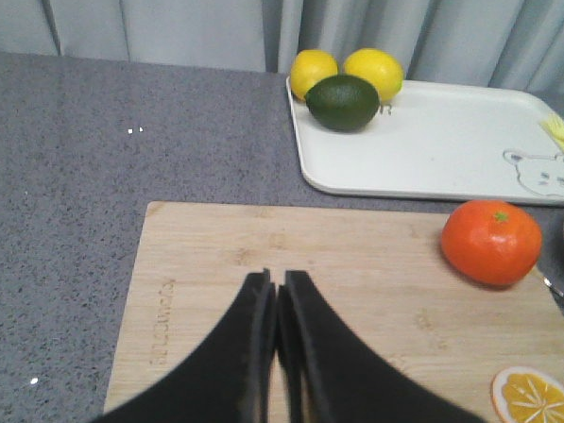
From where the picture was taken, point (240, 372) is about 2.9in away.
The real-world distance between point (240, 372) and point (423, 49) is approximately 28.8in.
From the look of it, point (38, 331) is 12.3in from the camera.
As the crow flies, point (316, 376) to point (147, 68) is 24.4in.
Relative to the camera, point (446, 168) sits at a depth of 20.6in.
Point (147, 68) appears at a camera distance of 24.4in.
The range from the camera to point (316, 376) is 2.8in.
